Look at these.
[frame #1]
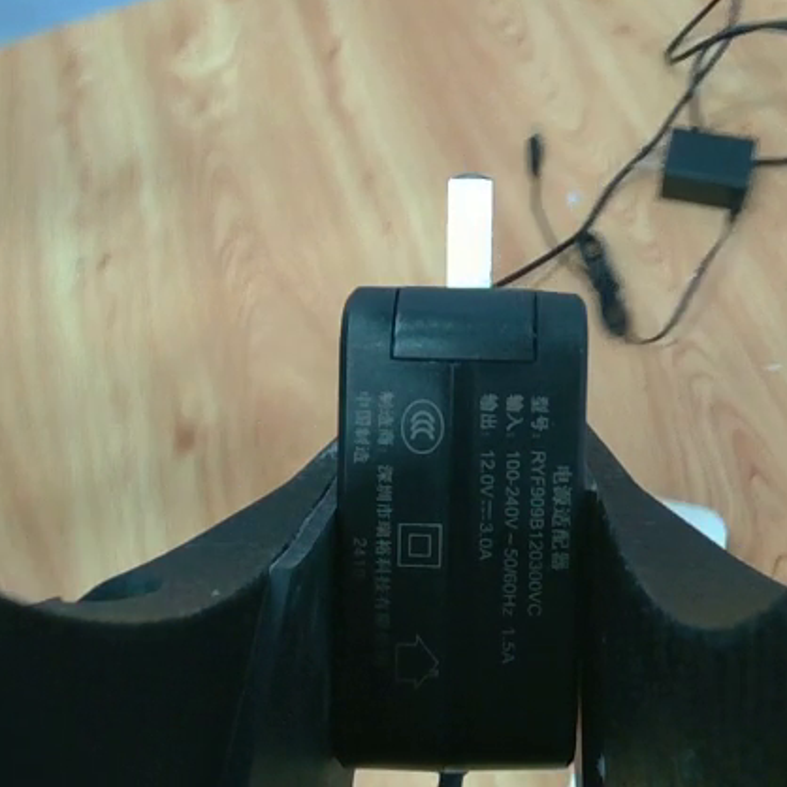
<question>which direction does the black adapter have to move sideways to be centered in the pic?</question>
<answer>left</answer>
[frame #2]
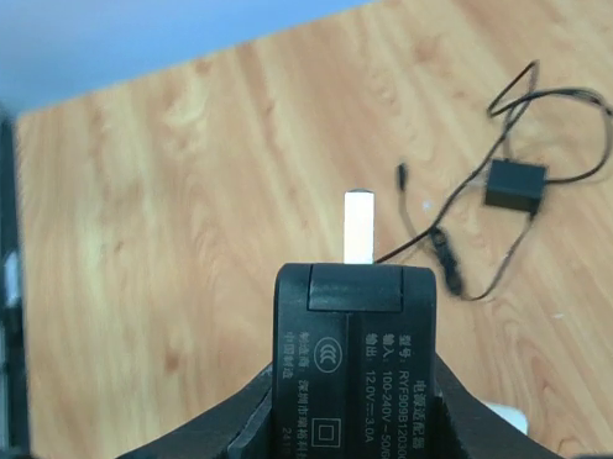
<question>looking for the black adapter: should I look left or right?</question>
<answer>right</answer>
